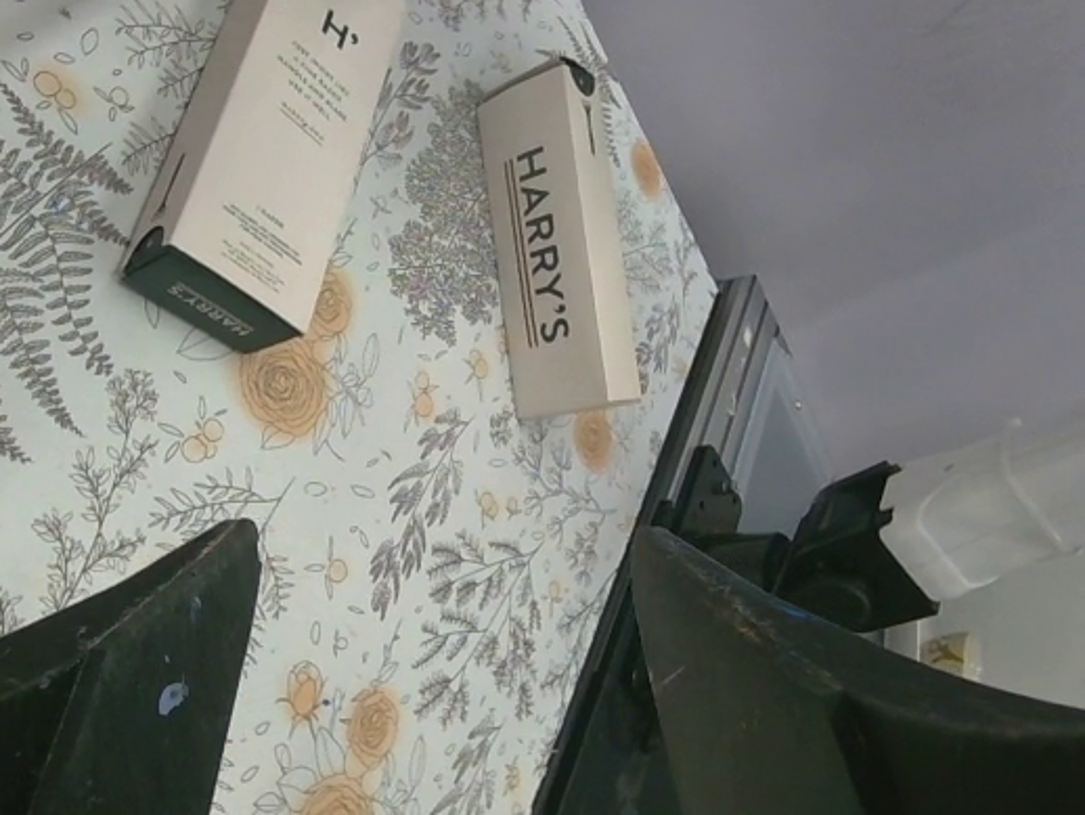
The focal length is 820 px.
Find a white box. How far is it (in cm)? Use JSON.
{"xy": [250, 193], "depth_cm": 27.0}
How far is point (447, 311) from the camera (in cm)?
39.3
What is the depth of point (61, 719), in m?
0.07
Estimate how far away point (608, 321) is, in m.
0.39
